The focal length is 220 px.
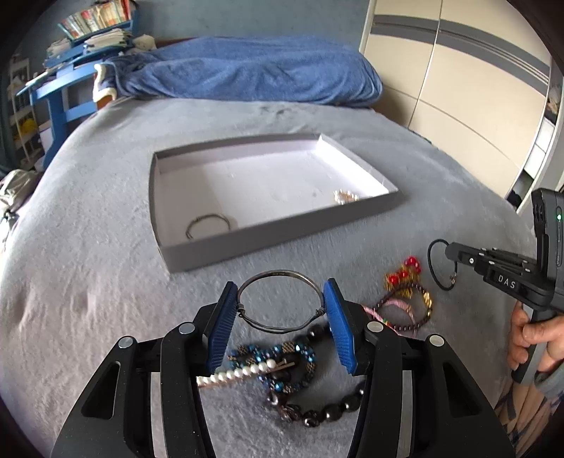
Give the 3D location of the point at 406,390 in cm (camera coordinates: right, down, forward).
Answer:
(9.8, 12.4, 11.6)

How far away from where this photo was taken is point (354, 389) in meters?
0.12

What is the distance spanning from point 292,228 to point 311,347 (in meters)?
0.11

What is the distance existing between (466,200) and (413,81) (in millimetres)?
1368

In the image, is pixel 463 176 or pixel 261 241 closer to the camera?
pixel 261 241

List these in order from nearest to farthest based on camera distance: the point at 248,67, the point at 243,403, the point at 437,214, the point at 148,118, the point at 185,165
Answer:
1. the point at 243,403
2. the point at 185,165
3. the point at 437,214
4. the point at 148,118
5. the point at 248,67

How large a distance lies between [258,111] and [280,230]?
0.53 metres

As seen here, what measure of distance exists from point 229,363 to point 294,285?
0.280 ft

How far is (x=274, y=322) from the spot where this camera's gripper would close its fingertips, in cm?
4.3

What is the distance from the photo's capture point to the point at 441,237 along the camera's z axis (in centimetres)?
26.9

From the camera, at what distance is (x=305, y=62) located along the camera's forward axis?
819 mm

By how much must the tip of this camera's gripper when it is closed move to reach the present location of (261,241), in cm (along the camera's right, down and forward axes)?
(-1.8, -2.7, 6.5)

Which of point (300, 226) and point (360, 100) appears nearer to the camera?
point (300, 226)

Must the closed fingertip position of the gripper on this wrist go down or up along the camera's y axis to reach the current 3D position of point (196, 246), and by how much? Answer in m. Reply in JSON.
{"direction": "up", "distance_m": 0.024}

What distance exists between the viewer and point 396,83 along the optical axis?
126.0 cm

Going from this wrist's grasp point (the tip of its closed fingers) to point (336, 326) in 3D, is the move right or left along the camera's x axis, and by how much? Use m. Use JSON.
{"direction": "right", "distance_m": 0.024}

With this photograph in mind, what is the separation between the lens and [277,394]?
0.357ft

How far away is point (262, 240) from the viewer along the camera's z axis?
0.639 ft

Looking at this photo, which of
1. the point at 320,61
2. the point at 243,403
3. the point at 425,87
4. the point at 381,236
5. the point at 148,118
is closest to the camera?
the point at 243,403

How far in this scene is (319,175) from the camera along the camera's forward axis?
32.3 centimetres

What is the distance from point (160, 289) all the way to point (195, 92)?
883 millimetres

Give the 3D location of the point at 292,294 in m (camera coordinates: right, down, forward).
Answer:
(0.008, 0.052, 0.177)

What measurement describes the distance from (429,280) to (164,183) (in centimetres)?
35.7

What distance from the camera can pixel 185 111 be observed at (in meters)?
0.53

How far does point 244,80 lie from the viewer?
0.75m

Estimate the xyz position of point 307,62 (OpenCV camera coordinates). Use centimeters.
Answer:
(12.7, -83.8, 81.8)

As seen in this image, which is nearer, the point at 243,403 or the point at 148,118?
the point at 243,403
